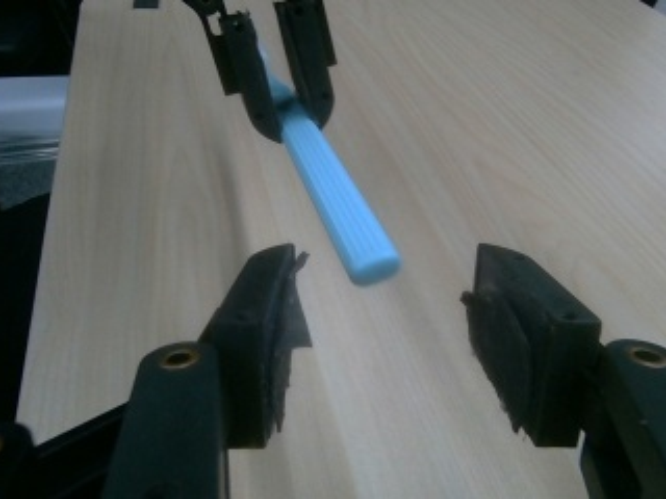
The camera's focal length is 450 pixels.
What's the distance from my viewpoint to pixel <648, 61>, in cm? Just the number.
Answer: 40.8
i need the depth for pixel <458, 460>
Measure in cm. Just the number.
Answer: 16.3
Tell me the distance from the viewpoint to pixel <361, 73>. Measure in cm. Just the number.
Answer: 34.9
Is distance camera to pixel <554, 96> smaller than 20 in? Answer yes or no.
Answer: Yes
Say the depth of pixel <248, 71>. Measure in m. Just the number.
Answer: 0.143
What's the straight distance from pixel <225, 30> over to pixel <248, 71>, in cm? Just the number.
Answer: 1.3
